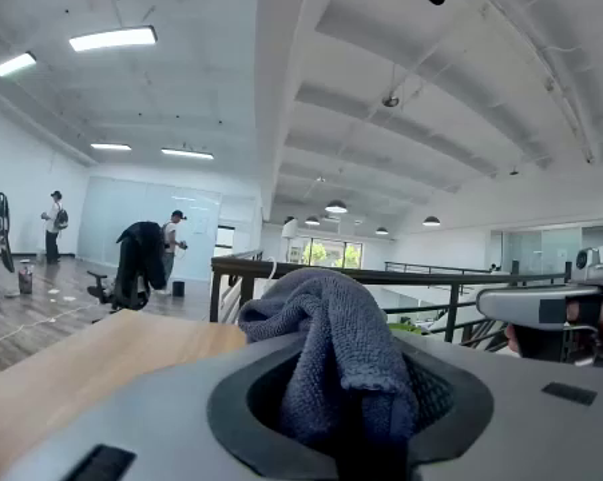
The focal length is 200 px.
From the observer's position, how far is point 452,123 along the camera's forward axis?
2556 mm

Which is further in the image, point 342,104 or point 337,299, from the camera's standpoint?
point 342,104

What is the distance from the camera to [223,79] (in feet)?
8.676

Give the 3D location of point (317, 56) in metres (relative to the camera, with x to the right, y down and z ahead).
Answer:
(0.094, -2.479, 2.160)

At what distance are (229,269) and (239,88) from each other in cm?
327.7

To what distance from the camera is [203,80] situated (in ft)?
8.783

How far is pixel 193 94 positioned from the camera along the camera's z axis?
2991mm

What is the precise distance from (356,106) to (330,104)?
458 millimetres

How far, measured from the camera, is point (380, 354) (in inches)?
2.69

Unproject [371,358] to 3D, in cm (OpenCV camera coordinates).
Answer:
(2.5, 4.6, 6.7)

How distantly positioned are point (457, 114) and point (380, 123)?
1344 mm

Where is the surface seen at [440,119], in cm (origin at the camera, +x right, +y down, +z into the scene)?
(228.0, -211.1, 258.2)

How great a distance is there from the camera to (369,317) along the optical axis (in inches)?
3.28

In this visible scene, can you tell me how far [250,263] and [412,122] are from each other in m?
3.646

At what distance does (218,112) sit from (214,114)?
0.363 ft

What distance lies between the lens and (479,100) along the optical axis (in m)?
1.890

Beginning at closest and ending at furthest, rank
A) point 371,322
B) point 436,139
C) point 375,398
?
1. point 375,398
2. point 371,322
3. point 436,139

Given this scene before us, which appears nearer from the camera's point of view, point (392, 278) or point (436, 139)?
point (392, 278)

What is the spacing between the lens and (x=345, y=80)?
2.498 m

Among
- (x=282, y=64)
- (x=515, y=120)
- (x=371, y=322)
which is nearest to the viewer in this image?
(x=371, y=322)

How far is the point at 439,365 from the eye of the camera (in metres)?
0.058

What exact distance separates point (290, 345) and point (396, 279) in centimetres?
112.6
